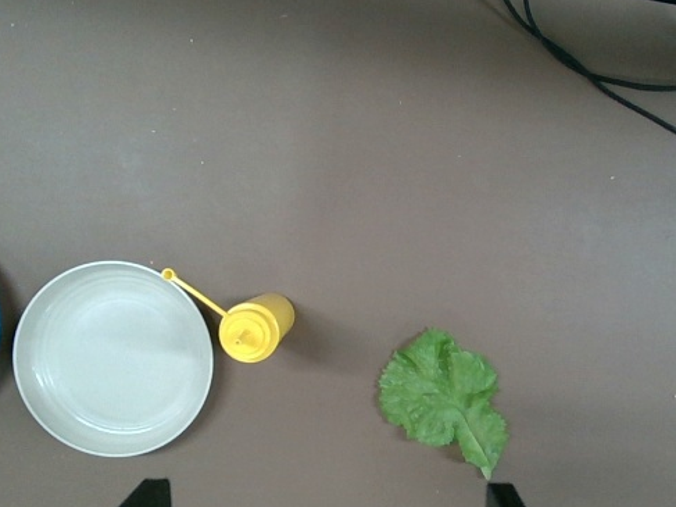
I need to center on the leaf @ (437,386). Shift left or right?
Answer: right
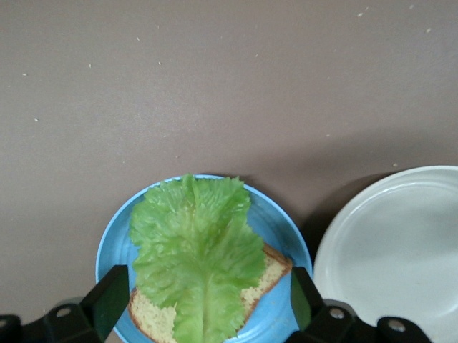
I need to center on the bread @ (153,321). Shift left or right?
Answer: left
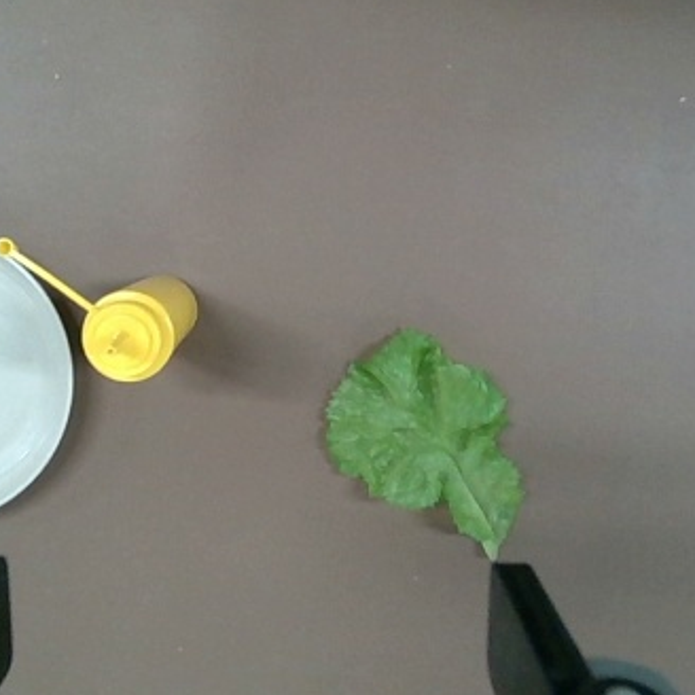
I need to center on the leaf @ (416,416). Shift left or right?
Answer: right
